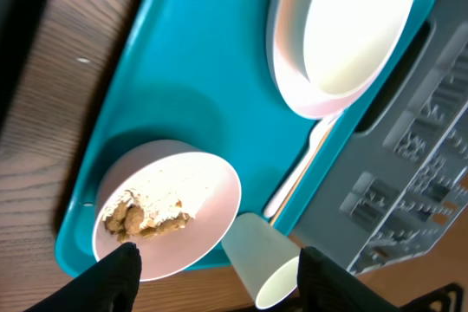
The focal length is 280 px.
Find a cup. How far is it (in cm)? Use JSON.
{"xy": [263, 252], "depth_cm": 28.6}
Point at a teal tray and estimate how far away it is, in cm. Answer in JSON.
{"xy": [193, 94], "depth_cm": 22.2}
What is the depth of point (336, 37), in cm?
27.0
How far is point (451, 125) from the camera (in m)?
0.298
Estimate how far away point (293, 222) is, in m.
0.394
